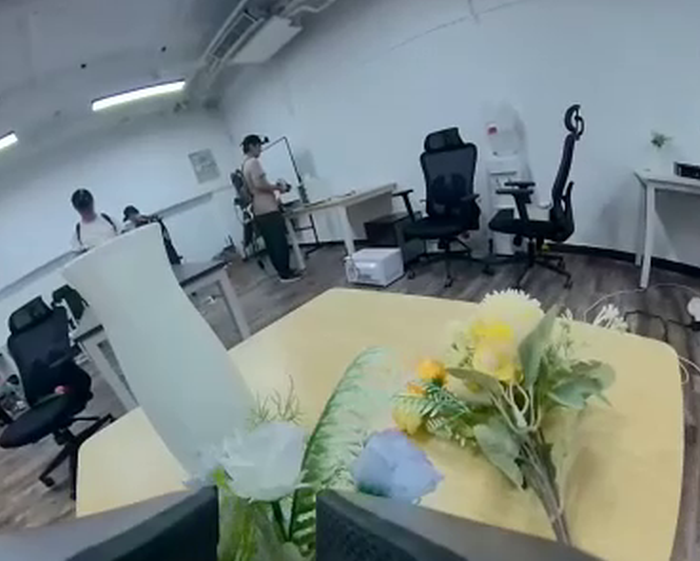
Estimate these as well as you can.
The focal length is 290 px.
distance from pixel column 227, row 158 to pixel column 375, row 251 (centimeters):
453.2
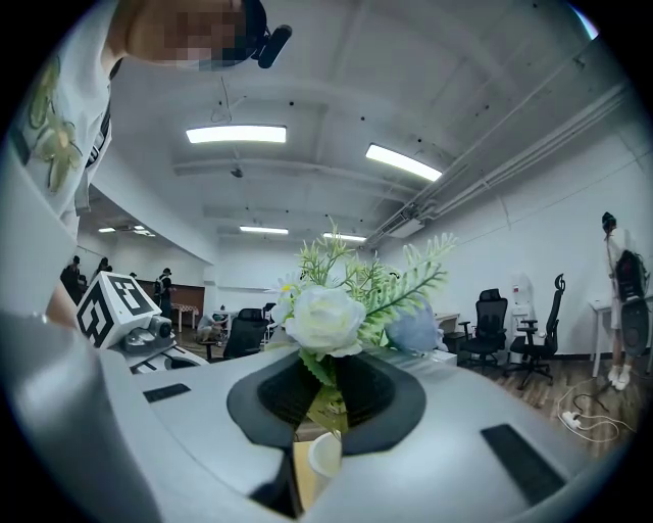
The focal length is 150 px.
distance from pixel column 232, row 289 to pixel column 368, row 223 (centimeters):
537.3
